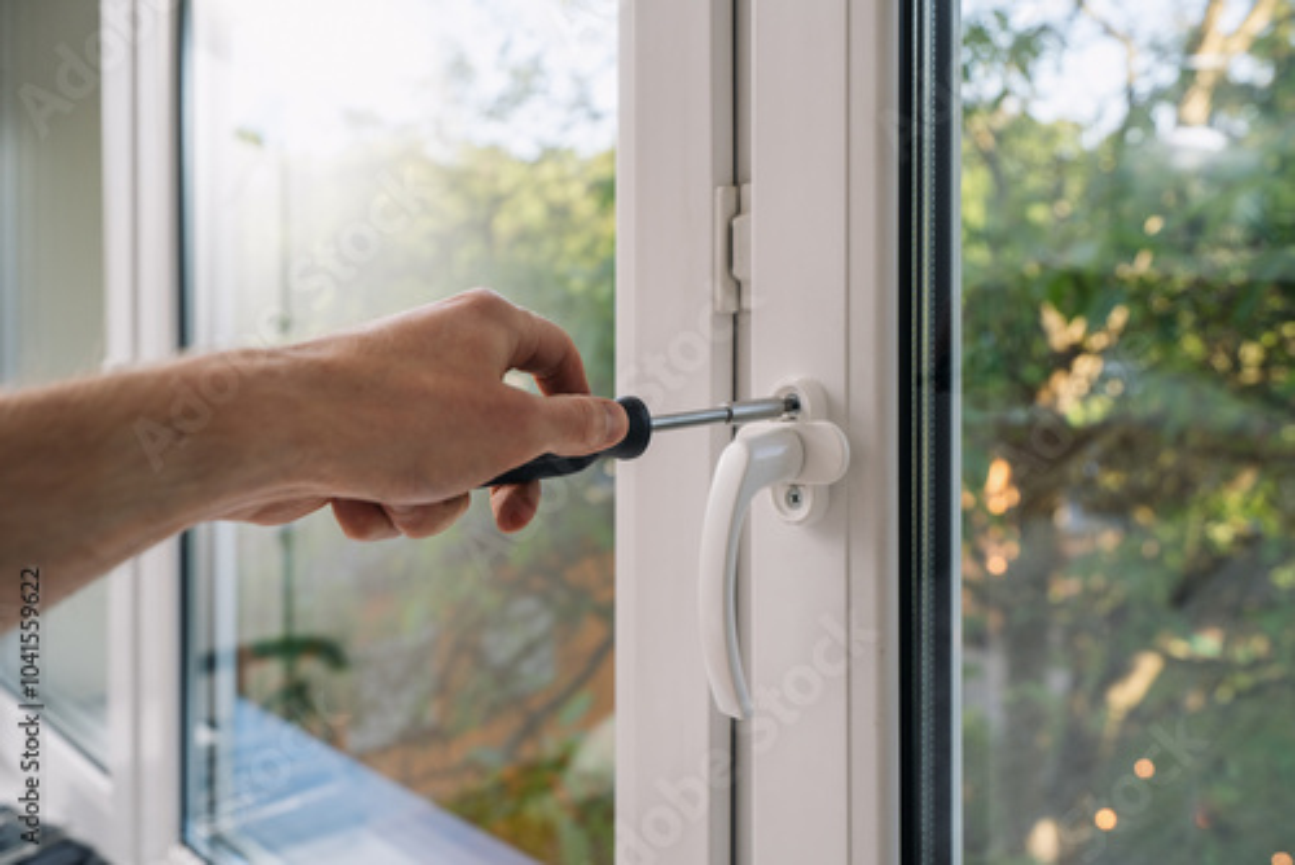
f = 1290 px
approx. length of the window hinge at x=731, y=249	0.058 metres
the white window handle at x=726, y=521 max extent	0.118 metres
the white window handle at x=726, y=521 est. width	0.038 metres
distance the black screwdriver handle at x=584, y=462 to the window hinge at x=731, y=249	0.141 metres
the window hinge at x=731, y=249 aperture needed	0.016 metres
